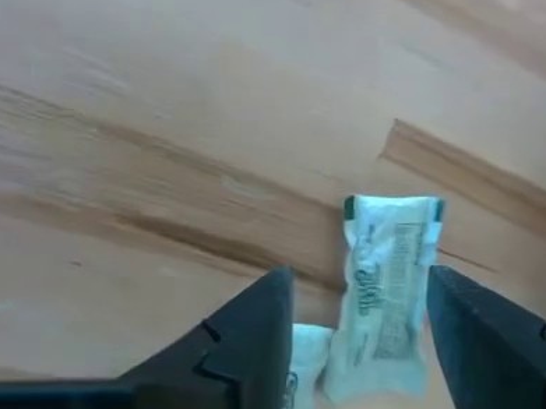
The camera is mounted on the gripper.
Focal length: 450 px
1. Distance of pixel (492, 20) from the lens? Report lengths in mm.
117
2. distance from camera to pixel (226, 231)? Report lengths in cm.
11.0
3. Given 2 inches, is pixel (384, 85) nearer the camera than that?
No.
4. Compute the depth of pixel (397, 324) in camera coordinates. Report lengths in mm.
123
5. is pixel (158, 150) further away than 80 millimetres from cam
Yes.
